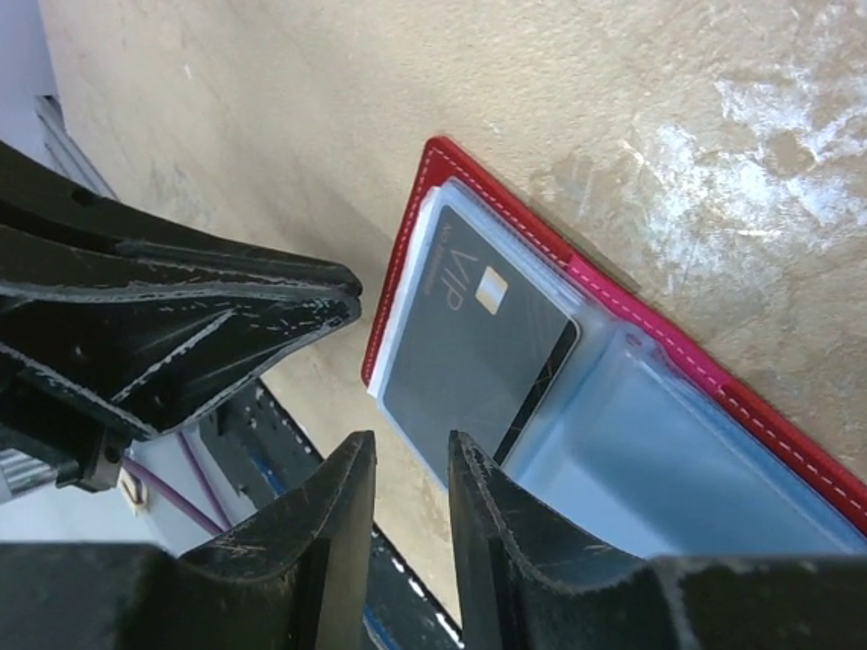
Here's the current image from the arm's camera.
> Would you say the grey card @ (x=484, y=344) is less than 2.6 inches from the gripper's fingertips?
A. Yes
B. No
A
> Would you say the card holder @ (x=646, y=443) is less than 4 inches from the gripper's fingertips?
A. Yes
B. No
A
